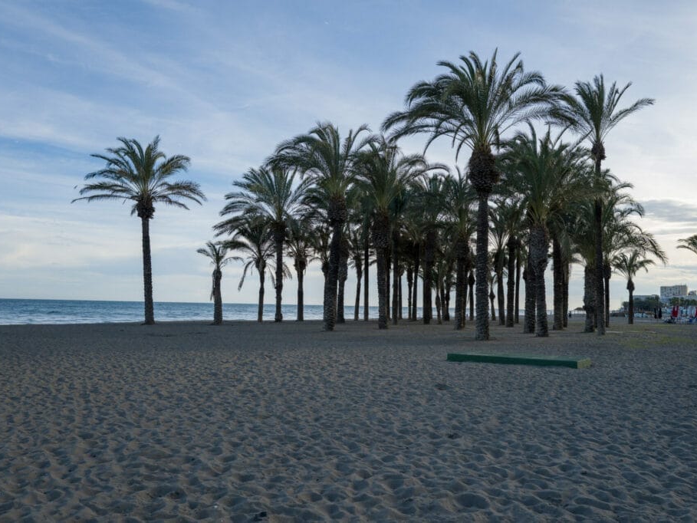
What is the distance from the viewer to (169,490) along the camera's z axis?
467 centimetres

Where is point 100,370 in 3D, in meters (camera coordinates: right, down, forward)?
(-5.51, 2.43, 11.82)

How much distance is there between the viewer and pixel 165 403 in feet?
27.0

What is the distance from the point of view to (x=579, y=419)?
7248mm

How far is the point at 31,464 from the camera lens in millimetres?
5348

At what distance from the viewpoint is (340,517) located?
4085 millimetres

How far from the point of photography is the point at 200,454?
5.68 m

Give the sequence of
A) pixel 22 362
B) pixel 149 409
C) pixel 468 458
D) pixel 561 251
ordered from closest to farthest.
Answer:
pixel 468 458 → pixel 149 409 → pixel 22 362 → pixel 561 251

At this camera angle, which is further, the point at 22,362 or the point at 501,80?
the point at 501,80

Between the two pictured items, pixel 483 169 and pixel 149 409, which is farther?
pixel 483 169

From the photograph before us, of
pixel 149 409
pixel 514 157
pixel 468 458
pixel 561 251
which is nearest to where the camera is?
pixel 468 458

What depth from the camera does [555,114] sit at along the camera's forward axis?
21480mm

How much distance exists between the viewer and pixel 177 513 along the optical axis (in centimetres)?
415

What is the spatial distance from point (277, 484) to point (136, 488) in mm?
1242

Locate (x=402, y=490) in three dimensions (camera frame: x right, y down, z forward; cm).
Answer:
(49, 204, 466)

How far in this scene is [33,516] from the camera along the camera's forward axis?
408 cm

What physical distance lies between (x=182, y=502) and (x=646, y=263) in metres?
50.7

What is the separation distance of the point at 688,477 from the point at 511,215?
23424mm

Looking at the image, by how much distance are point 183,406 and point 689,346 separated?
1898 cm

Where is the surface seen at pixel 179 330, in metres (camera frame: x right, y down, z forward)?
(-8.89, 3.64, 27.76)

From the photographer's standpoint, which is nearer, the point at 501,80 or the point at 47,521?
the point at 47,521

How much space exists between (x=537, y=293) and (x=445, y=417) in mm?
17871

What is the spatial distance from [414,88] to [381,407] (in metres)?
16.1
